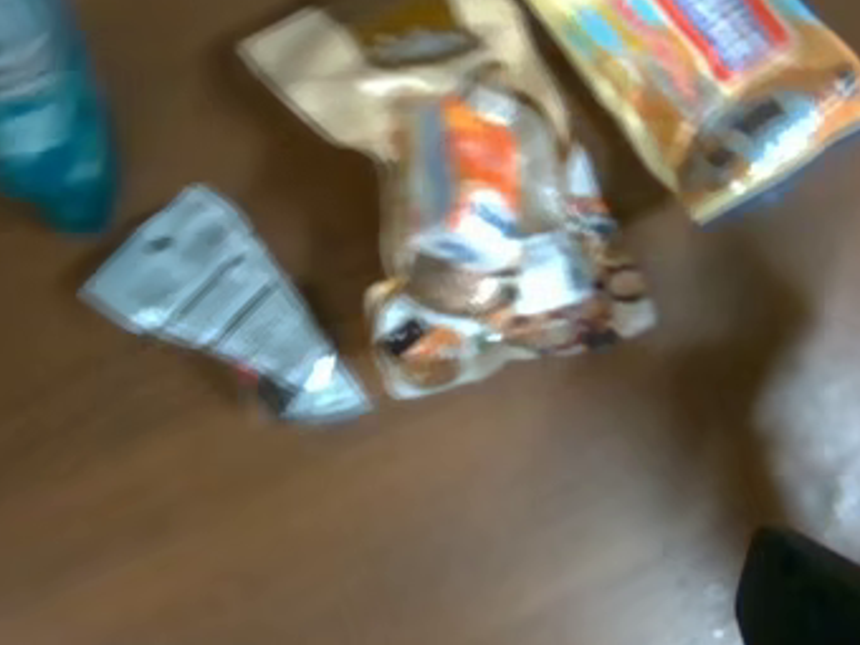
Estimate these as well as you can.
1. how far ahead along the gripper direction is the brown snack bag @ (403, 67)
336 millimeters more.
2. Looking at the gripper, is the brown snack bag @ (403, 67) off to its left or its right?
Right.
